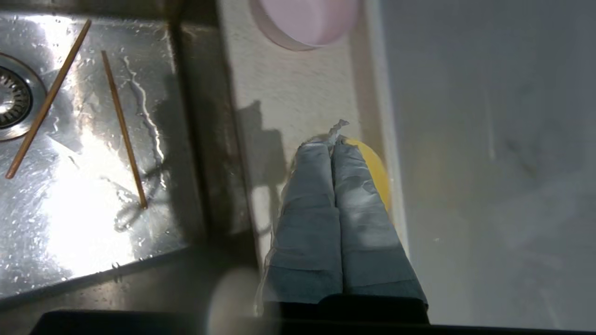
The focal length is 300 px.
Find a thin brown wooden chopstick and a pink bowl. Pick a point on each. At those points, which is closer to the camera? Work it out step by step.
Thin brown wooden chopstick: at (21, 152), depth ~ 38.5 cm
Pink bowl: at (303, 24), depth ~ 34.2 cm
Comparison: 34.2 < 38.5
Closer: pink bowl
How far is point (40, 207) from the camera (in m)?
0.40
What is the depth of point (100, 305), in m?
0.41
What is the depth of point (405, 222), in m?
0.36
